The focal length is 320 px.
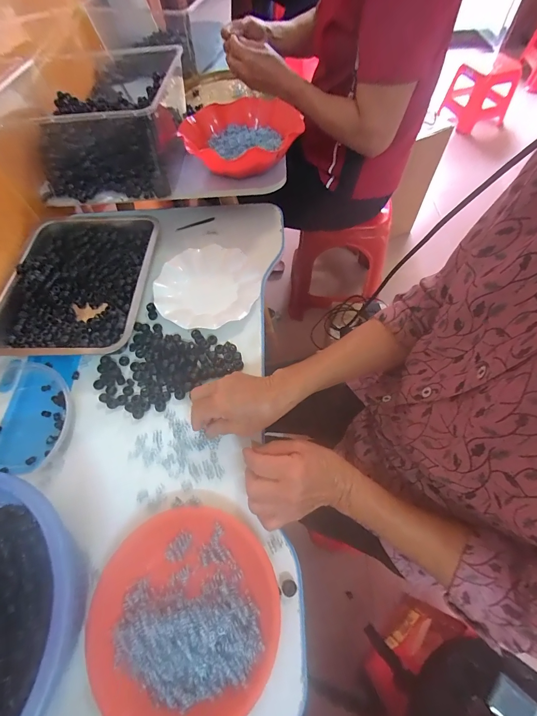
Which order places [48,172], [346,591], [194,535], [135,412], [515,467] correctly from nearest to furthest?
[515,467] → [194,535] → [135,412] → [48,172] → [346,591]

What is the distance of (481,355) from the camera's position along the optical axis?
29.0cm

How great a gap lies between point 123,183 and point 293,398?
0.53 metres

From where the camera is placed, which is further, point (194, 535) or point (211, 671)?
point (194, 535)

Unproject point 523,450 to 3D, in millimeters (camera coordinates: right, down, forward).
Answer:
(194, 70, 239)

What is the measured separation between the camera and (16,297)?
536mm

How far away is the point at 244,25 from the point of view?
73.3 centimetres

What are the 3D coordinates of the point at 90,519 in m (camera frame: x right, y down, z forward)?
(-0.225, 0.204, 0.399)

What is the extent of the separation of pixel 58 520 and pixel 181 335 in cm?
29.6

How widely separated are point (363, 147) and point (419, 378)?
1.736ft

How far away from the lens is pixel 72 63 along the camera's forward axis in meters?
0.67

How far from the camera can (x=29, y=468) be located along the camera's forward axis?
0.43 m

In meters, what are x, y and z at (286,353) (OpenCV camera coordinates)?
(0.071, -0.020, 1.255)

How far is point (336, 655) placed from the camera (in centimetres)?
78.2

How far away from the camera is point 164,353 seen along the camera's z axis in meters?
0.49

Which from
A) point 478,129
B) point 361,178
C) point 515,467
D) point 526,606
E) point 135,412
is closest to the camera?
point 515,467

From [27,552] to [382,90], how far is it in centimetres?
89.3

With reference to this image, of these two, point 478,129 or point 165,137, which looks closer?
point 165,137

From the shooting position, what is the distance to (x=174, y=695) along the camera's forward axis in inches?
11.92

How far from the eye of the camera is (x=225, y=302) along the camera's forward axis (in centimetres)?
55.1

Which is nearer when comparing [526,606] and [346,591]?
[526,606]

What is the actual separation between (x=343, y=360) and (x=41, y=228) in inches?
24.25

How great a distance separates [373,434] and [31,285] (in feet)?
2.02
